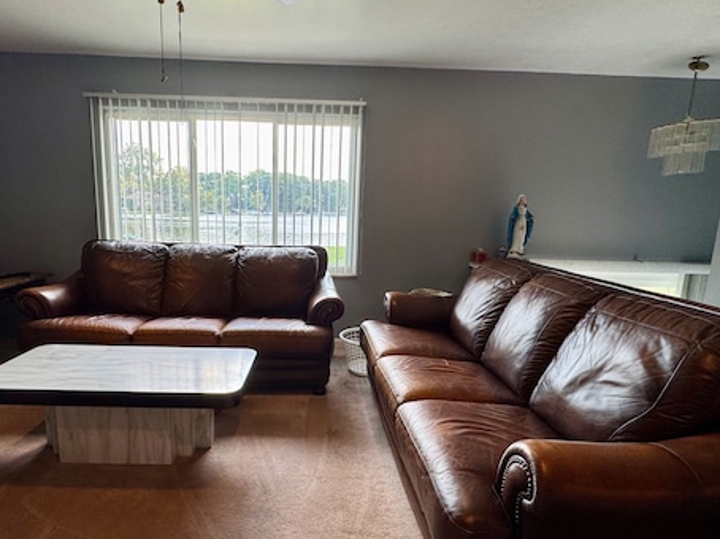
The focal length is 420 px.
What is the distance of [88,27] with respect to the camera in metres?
2.80

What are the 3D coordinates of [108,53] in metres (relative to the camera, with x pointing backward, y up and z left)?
(-3.30, 1.73, 2.02)

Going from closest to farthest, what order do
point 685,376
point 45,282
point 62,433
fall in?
point 685,376
point 62,433
point 45,282

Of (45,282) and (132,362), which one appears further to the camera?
(45,282)

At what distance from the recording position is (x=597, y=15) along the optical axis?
8.92 feet

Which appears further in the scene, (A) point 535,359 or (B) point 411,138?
(B) point 411,138

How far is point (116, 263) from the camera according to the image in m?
3.07

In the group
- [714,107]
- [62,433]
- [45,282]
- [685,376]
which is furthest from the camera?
[714,107]

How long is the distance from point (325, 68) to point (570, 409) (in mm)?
3137

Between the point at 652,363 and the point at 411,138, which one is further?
the point at 411,138

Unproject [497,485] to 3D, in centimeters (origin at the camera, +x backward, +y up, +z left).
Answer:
(-121, -61, -38)

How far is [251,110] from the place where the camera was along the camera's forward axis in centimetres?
352

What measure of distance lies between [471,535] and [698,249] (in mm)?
4229

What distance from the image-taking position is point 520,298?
2.27m

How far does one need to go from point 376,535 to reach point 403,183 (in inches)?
111

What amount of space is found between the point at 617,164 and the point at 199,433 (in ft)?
13.1

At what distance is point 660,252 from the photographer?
13.6ft

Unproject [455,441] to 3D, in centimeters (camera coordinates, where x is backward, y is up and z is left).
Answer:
(-143, -58, -32)

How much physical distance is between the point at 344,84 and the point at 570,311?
263cm

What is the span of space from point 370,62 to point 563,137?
1.79 meters

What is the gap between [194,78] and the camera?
3.44 metres

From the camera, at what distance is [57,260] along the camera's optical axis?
137 inches

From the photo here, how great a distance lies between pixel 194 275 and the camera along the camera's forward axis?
3.15m
